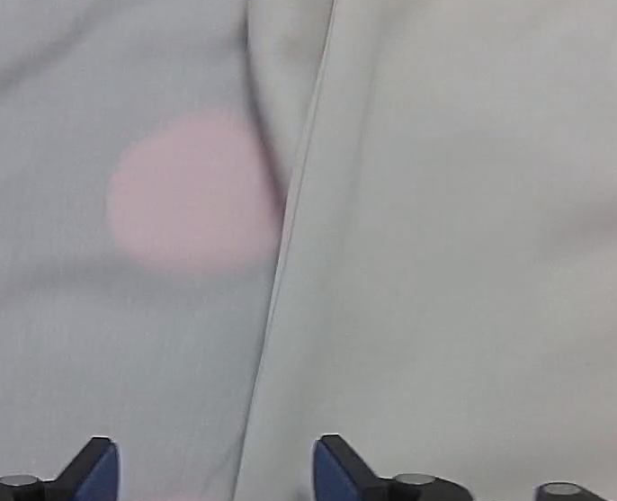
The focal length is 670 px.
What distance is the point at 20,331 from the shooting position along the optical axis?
0.22 m

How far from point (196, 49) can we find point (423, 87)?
0.327 ft

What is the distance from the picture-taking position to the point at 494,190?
26.7cm

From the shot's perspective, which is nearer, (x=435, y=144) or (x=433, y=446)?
(x=433, y=446)

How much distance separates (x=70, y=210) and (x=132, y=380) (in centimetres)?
7.1

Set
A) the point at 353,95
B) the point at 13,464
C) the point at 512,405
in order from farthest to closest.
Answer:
the point at 353,95, the point at 512,405, the point at 13,464

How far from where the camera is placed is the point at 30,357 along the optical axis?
0.21 metres

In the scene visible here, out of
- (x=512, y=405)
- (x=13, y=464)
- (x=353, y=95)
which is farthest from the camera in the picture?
(x=353, y=95)

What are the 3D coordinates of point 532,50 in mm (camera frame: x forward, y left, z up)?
(296, -107, 94)

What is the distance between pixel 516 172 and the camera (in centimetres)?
27.2

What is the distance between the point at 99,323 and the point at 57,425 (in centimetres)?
3.9

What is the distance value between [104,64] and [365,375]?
17.1 cm

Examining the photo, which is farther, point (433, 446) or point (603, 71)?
point (603, 71)

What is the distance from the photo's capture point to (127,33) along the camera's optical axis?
28.5 cm

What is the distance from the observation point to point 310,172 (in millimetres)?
254

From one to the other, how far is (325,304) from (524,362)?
3.08 inches

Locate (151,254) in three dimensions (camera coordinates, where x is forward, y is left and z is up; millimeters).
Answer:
(238, 56, -1)

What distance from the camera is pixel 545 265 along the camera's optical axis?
25.7 cm

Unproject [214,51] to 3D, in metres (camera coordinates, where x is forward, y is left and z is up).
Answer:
(0.287, 0.040, 0.088)

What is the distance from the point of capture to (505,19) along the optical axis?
0.30 metres

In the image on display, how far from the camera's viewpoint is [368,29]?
27.8cm

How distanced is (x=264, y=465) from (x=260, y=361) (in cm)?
3.6

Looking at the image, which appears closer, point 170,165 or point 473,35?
point 170,165
